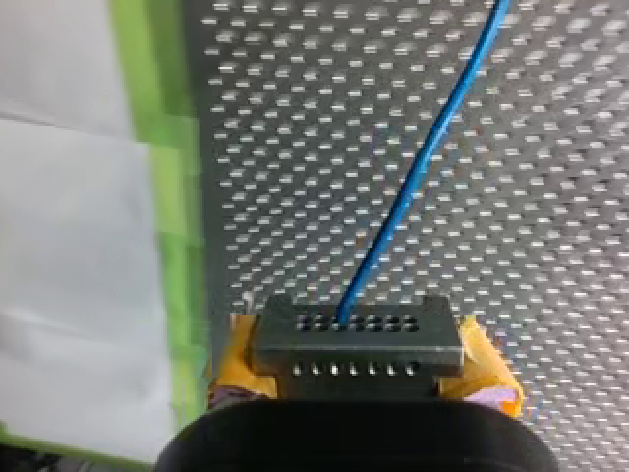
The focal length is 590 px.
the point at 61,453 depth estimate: 0.76 m
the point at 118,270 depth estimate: 0.56 m
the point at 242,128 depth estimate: 0.44 m
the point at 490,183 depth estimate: 0.41 m
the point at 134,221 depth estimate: 0.51 m
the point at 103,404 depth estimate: 0.68 m
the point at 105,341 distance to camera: 0.62 m
